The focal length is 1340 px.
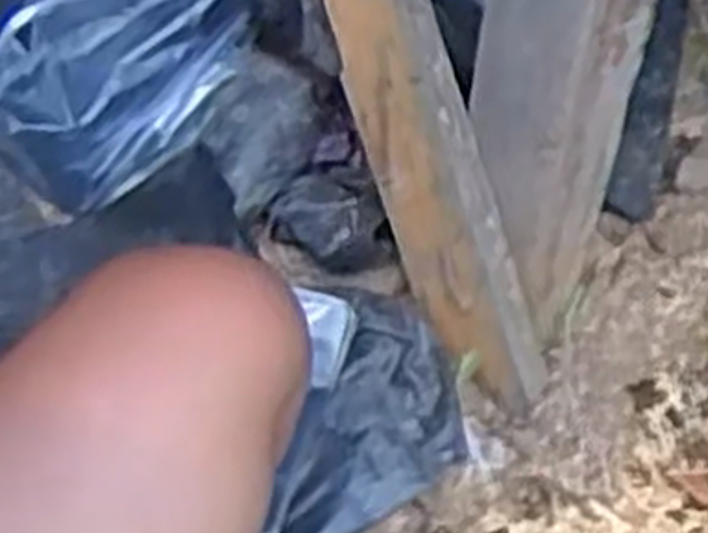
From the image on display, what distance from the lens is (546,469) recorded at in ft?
2.925

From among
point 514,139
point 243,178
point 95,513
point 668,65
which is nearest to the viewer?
point 95,513

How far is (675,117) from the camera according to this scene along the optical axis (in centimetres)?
107.0

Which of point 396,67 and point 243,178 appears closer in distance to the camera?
point 396,67

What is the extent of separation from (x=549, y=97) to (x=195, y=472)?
34.3cm

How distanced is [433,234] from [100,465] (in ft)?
1.354

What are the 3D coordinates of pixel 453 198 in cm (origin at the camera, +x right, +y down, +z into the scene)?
(6.6, -4.5, 88.5)

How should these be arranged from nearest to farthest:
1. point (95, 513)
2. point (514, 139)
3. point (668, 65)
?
1. point (95, 513)
2. point (514, 139)
3. point (668, 65)

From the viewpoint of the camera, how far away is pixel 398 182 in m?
0.917

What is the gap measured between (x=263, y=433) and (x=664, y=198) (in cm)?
56.1

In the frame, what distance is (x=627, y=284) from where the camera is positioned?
0.960 metres

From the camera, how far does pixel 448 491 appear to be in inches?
35.26

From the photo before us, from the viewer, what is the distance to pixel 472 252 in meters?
0.896

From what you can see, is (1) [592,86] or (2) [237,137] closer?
(1) [592,86]

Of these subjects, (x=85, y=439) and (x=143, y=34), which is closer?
(x=85, y=439)

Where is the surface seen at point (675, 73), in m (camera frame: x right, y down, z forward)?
(0.263, -0.158, 1.088)

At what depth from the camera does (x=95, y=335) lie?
1.864 feet

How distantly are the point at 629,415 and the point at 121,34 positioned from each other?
0.452 metres

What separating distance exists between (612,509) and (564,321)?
142 millimetres

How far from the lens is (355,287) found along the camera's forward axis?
0.975m

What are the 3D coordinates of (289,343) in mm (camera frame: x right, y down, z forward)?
(-28, 33, 589)

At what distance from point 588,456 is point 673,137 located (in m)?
0.307

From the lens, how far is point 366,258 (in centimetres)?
97.6
